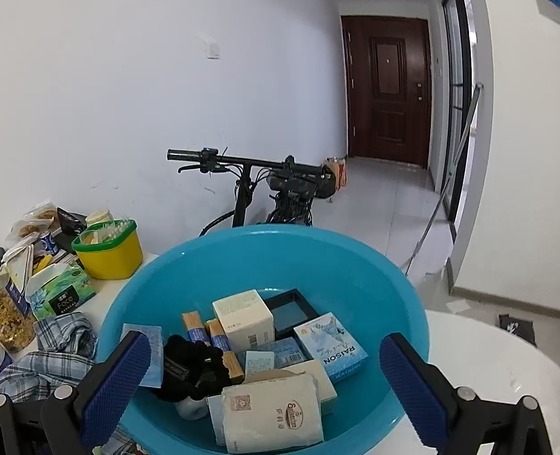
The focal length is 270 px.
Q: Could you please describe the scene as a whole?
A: A round teal container with assorted boxes and packets inside stands on a white surface, beside a cluttered group of items that includes a yellow tub and a checked cloth. Behind it, a bicycle stands near a plain white wall, and a dark brown door is visible at the end of a passage. Dark gripper parts are visible along the lower edge of the photo.
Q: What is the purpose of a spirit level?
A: A spirit level is used to check whether a surface is perfectly horizontal or vertical.
Q: Order the bicycle located at 244,193 and the basin located at 264,243 by distance to the camera: which is closest?
A: basin
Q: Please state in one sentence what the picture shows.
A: The picture shows a large teal basin holding small boxes and other items on a white surface, with dark gripper parts at the lower edge and a bicycle in the background.
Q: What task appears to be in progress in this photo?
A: Possibly sorting or collecting household items
